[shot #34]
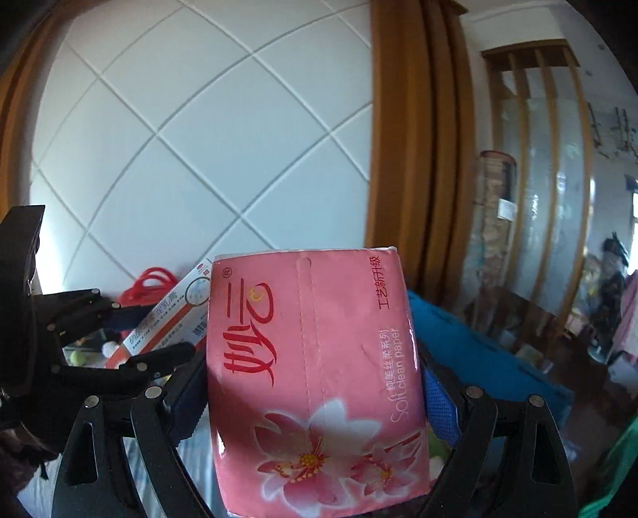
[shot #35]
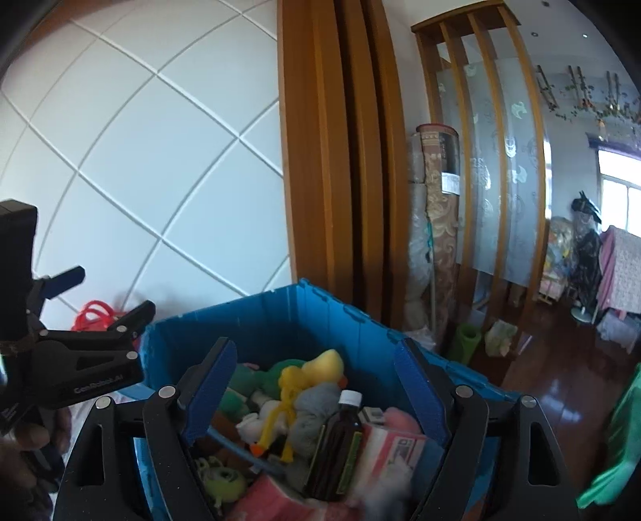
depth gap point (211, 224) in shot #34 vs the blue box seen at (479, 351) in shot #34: 368 mm
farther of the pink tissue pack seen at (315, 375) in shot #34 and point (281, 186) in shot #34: point (281, 186) in shot #34
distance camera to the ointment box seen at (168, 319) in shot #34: 119 mm
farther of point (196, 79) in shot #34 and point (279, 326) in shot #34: point (196, 79) in shot #34
